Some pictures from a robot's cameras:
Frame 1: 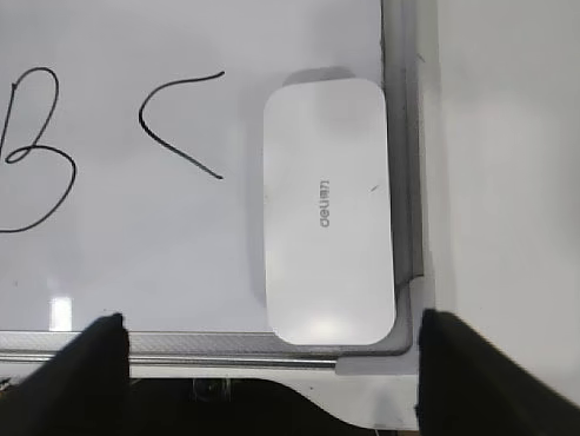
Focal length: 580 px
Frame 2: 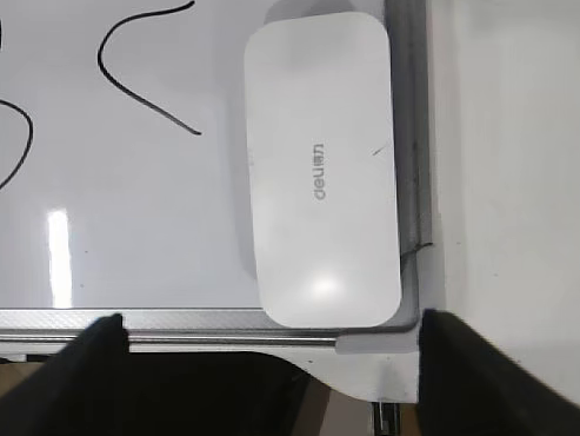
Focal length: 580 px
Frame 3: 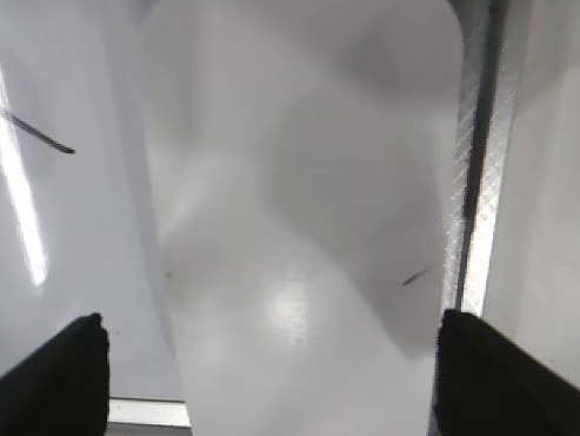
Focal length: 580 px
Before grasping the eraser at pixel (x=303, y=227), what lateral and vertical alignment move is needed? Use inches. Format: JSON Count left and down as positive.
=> {"left_in": -0.3, "down_in": -0.9}
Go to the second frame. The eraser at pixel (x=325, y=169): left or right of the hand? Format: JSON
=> {"estimate": "right"}
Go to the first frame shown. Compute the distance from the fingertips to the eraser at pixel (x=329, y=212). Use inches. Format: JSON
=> {"estimate_in": 6.4}
